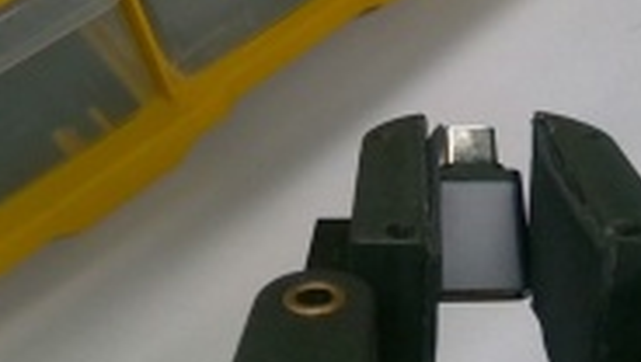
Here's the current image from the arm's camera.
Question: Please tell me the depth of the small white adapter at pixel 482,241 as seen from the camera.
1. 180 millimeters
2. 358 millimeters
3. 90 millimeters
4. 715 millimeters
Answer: 3. 90 millimeters

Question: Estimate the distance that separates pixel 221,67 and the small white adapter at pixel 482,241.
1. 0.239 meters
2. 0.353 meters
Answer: 1. 0.239 meters

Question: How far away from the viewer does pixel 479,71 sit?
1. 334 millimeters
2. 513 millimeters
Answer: 1. 334 millimeters

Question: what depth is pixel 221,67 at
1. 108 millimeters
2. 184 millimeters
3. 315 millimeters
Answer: 3. 315 millimeters

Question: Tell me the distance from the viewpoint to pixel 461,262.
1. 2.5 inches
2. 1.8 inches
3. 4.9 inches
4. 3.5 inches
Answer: 4. 3.5 inches

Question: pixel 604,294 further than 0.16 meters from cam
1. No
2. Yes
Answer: 1. No

